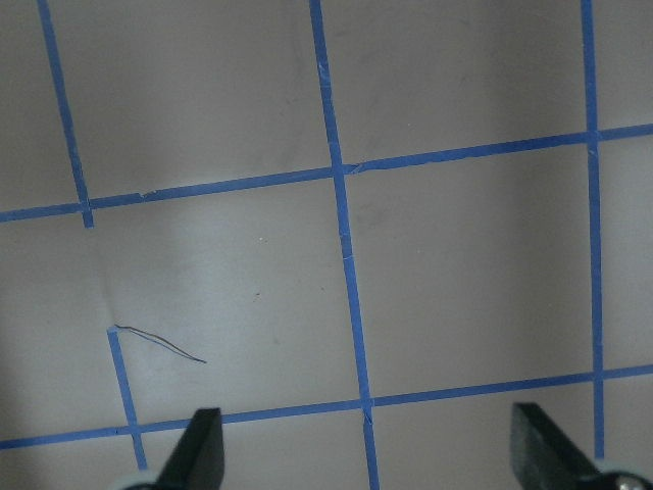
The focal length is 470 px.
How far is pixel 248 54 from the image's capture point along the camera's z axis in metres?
0.430

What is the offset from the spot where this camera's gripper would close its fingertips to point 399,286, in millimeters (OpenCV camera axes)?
(58, -17, 309)

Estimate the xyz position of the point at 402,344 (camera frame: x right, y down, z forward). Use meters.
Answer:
(0.075, 0.101, 0.481)

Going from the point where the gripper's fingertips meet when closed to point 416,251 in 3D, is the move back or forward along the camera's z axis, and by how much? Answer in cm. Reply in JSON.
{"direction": "forward", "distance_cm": 30.2}

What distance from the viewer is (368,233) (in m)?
0.460

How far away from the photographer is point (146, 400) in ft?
1.628

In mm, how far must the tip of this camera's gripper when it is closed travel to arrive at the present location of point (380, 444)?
377

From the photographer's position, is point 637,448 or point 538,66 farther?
point 637,448

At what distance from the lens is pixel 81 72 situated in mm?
435

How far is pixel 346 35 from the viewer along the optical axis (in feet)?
1.398

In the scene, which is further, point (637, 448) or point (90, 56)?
point (637, 448)

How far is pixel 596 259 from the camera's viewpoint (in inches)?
18.16

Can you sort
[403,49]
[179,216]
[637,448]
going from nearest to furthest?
[403,49]
[179,216]
[637,448]

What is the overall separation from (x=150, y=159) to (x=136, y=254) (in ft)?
0.309

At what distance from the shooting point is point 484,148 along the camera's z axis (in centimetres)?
44.3

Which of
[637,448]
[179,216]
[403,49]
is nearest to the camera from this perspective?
[403,49]

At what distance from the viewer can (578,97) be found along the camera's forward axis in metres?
0.433

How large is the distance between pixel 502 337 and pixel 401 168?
7.80 inches

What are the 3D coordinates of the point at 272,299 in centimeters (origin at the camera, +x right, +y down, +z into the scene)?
(-5.6, 5.4, 47.4)

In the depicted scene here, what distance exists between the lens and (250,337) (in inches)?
18.96

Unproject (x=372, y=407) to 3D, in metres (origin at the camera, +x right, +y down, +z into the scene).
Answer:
(0.046, 0.169, 0.494)

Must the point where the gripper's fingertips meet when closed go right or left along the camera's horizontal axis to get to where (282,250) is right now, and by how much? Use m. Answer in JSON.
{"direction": "left", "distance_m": 0.057}

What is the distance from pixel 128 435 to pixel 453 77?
488 millimetres

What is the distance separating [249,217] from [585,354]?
0.364 meters

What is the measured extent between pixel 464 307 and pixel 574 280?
110 mm

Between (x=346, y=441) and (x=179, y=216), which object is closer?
(x=179, y=216)

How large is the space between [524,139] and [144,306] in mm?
403
